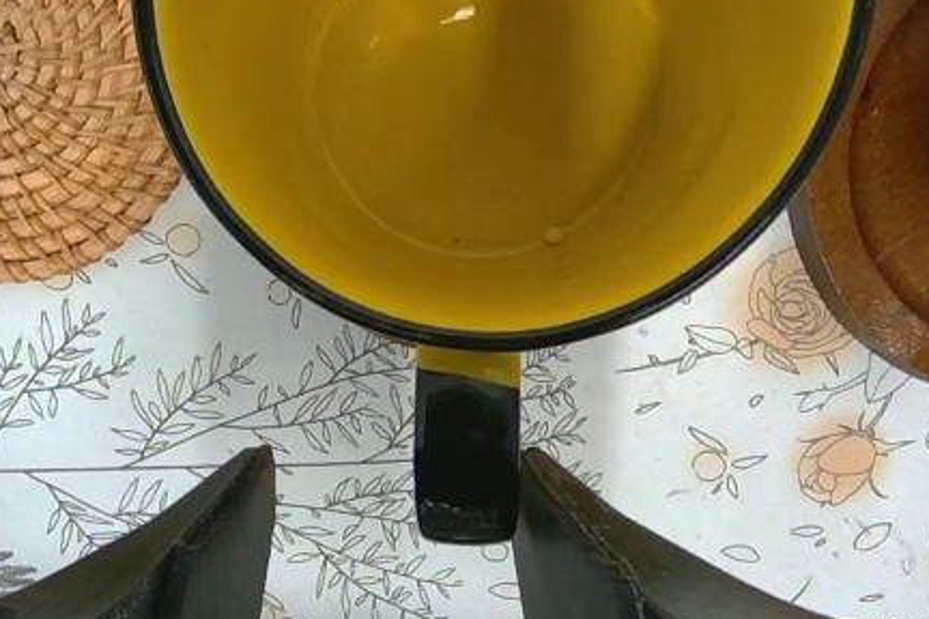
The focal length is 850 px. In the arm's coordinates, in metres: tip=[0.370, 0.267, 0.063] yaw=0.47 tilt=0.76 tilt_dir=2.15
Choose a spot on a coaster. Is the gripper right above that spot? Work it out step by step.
Coaster: at (906, 278)
Spot straight below the gripper: (416, 414)
Gap right in the picture: about 0.108 m
Gap up in the picture: about 0.034 m
Picture right, in the arm's axes = (cos(yaw), sin(yaw)) = (cos(0.47), sin(0.47)) = (0.892, 0.453)
Picture up, in the arm's axes = (-sin(yaw), cos(yaw)) = (-0.453, 0.892)
Move = gap right * picture right + gap up * picture up = 0.108 * (0.892, 0.453) + 0.034 * (-0.453, 0.892) = (0.081, 0.079) m
Goal = tip + move = (0.370, 0.267) + (0.081, 0.079) = (0.451, 0.346) m
Length of the move = sqrt(0.081^2 + 0.079^2) = 0.113 m
Lined up (within 0.02 m)? 0.113 >= 0.02, so no
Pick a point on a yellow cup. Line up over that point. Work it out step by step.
Yellow cup: at (495, 87)
Spot straight below the gripper: (416, 414)
Gap right in the picture: about 0.018 m
Gap up in the picture: about 0.074 m
Picture right, in the arm's axes = (cos(yaw), sin(yaw)) = (cos(0.47), sin(0.47)) = (0.892, 0.453)
Picture up, in the arm's axes = (-sin(yaw), cos(yaw)) = (-0.453, 0.892)
Move = gap right * picture right + gap up * picture up = 0.018 * (0.892, 0.453) + 0.074 * (-0.453, 0.892) = (-0.017, 0.074) m
Goal = tip + move = (0.370, 0.267) + (-0.017, 0.074) = (0.353, 0.341) m
Length of the move = sqrt((-0.017)^2 + 0.074^2) = 0.076 m
Already lined up (within 0.02 m)? 0.076 >= 0.02, so no
